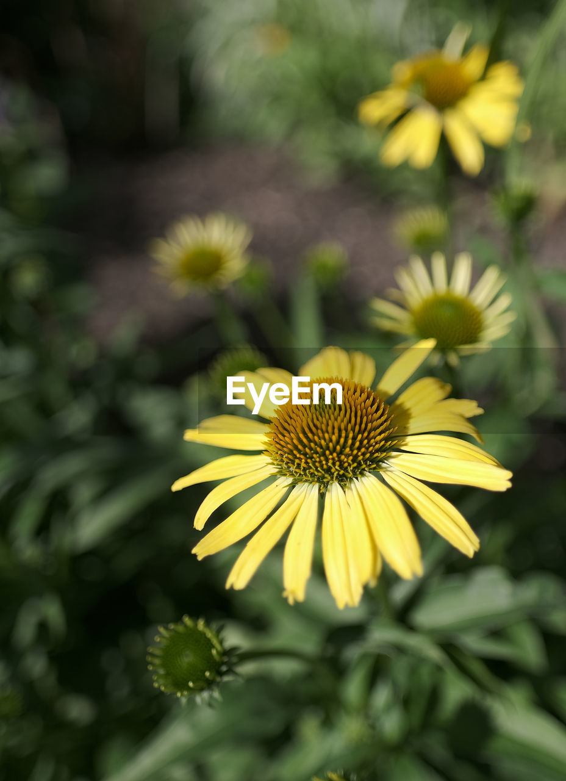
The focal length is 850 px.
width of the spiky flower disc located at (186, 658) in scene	2.3 cm.
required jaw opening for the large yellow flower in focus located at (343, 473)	8.4 cm.
